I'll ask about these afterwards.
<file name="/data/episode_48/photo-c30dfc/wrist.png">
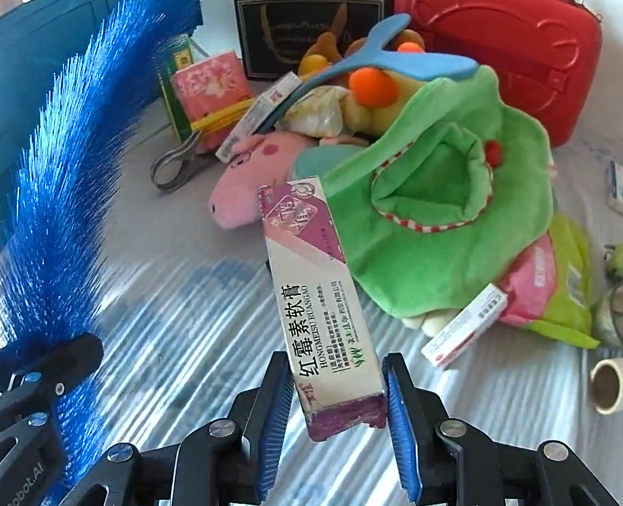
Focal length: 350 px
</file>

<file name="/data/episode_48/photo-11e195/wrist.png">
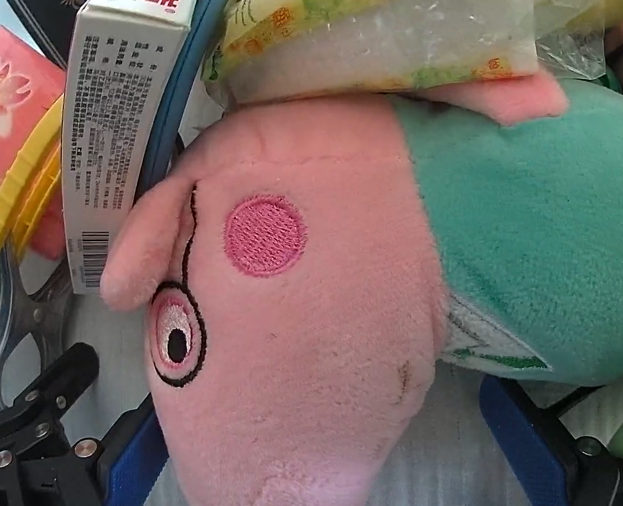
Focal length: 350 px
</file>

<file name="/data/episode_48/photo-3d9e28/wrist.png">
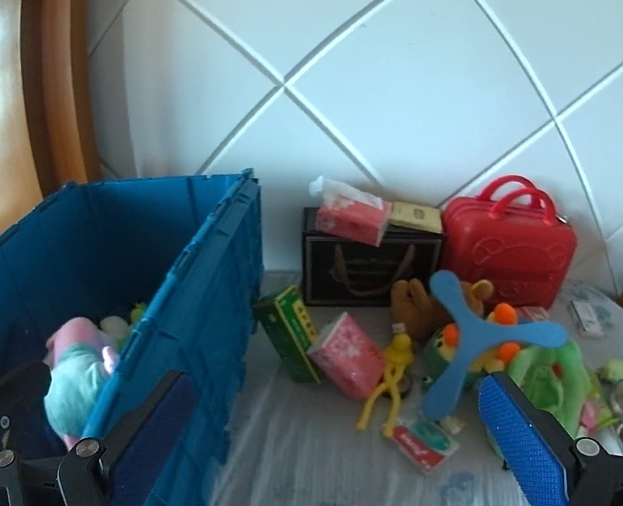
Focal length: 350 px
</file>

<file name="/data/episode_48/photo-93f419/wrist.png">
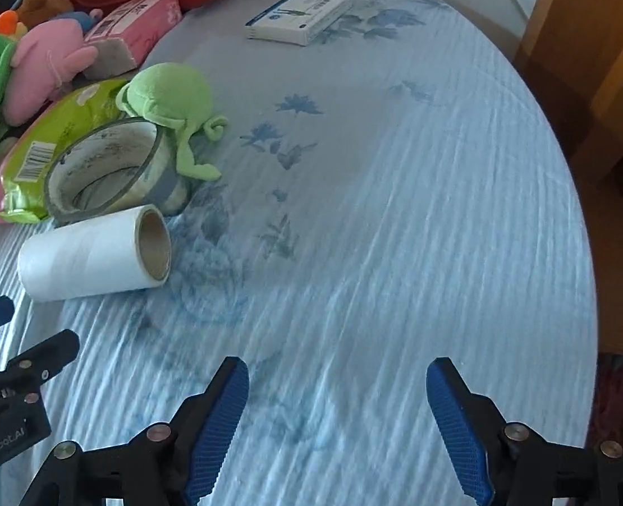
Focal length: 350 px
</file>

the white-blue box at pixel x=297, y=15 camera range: 30cm
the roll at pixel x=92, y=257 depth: 16cm
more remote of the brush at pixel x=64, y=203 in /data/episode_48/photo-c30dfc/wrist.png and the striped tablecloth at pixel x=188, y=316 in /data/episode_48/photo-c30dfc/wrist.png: the striped tablecloth
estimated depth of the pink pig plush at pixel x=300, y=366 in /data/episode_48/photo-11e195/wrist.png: 6cm
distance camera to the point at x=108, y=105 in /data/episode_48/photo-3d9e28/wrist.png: 68cm
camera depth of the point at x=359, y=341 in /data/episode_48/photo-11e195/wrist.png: 6cm
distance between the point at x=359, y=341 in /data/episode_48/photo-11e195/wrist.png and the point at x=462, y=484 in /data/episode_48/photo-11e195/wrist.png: 8cm
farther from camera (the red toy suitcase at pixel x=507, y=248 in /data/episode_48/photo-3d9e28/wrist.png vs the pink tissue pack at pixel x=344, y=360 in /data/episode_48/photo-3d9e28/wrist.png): the red toy suitcase
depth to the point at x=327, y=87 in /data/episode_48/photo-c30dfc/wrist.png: 30cm
